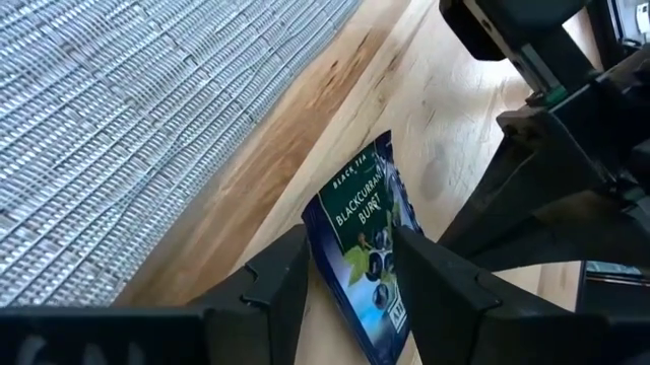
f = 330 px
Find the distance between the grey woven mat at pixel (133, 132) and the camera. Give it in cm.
Maybe 8.0cm.
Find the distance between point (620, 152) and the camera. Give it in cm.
Maybe 10.8cm.
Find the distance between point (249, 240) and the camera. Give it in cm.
Maybe 9.9cm.
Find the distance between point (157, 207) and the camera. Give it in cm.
Maybe 8.3cm.
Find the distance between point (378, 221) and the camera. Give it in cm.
Maybe 12.7cm.
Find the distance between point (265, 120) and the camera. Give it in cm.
Maybe 10.5cm.
